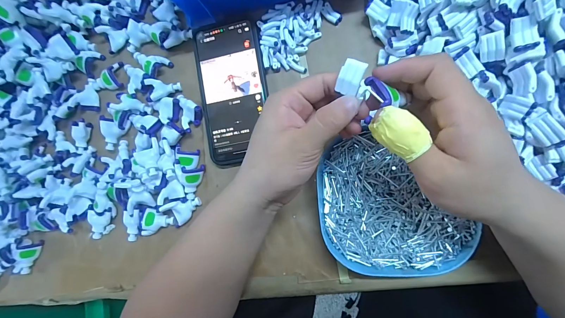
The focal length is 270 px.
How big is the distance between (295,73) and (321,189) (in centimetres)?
13.3

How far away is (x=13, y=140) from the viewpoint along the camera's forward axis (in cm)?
36.3

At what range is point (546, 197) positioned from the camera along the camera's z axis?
0.572 ft

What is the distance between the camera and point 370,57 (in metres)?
0.292

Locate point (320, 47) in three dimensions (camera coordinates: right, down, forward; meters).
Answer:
(0.042, -0.125, 0.303)

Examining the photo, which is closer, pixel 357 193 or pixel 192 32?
pixel 357 193

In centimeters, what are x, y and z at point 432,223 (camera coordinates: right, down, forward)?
(13.9, 5.9, 25.1)

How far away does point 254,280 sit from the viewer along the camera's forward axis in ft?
1.019

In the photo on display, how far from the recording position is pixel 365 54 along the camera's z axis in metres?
0.294

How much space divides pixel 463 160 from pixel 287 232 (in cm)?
19.1

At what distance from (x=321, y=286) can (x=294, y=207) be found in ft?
0.297

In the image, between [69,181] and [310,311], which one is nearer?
[310,311]

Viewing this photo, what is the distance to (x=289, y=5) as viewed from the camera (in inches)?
11.76

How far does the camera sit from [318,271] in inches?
11.75

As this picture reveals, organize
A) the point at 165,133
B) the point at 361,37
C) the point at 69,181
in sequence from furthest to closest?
the point at 69,181, the point at 165,133, the point at 361,37

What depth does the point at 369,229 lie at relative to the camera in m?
0.275

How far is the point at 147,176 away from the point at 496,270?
0.380 meters

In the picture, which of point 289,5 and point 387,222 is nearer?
point 387,222

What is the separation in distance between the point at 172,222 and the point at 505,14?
1.272 feet

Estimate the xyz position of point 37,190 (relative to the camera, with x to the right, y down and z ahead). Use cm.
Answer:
(-31.9, 4.1, 35.3)

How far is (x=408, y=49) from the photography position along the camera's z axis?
265mm

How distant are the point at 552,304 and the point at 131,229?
0.425m

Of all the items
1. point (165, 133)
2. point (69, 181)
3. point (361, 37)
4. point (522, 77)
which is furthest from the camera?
point (69, 181)
